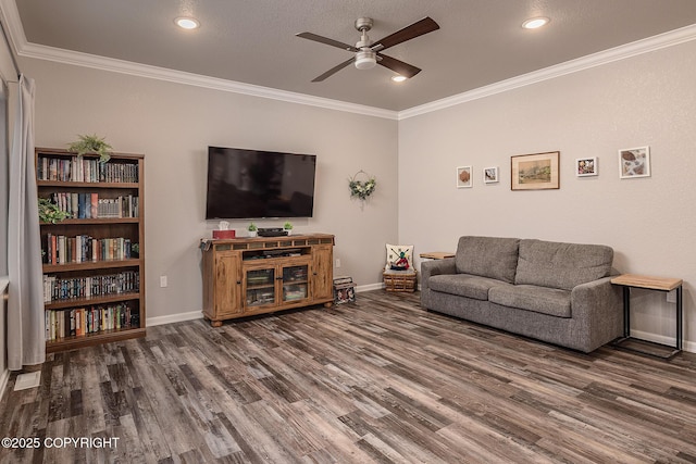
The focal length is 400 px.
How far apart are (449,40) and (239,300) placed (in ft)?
10.9

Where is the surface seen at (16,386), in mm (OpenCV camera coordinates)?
(-2303, 1074, 2814)

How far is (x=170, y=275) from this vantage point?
4.43 meters

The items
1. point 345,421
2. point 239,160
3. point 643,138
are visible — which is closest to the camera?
point 345,421

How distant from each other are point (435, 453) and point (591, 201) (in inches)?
126

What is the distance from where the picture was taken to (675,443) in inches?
84.1

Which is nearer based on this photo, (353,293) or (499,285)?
(499,285)

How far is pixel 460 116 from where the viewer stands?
5.38m

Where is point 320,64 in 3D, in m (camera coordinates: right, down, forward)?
(-0.29, -1.72, 4.16)

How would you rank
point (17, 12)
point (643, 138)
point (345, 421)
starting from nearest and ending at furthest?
point (345, 421), point (17, 12), point (643, 138)

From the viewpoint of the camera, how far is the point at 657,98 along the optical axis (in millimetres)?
3629

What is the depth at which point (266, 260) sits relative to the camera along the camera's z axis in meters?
4.59

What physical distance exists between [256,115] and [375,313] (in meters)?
2.80

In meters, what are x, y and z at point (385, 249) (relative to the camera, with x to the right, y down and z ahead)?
(0.58, 0.27, 6.23)

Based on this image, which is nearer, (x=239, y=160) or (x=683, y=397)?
(x=683, y=397)

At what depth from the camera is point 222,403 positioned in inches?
103

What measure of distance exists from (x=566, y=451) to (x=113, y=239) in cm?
397

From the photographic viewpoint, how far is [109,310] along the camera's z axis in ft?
12.7

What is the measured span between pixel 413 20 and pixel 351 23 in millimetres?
494

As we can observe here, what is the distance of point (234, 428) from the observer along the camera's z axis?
2.32 meters

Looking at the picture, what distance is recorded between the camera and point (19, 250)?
9.74 ft

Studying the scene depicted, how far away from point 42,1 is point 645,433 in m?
4.78

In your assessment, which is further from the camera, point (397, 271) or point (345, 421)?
point (397, 271)
